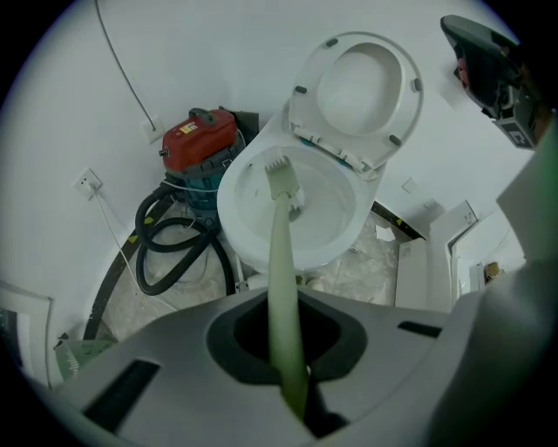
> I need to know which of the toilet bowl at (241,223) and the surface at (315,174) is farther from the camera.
The surface at (315,174)
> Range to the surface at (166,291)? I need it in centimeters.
Roughly 44.5 cm
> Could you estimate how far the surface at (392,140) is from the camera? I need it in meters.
Roughly 0.261 m
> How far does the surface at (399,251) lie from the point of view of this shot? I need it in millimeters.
Roughly 799 mm
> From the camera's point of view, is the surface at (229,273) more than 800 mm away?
No
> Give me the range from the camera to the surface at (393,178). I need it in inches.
Roughly 25.9 in
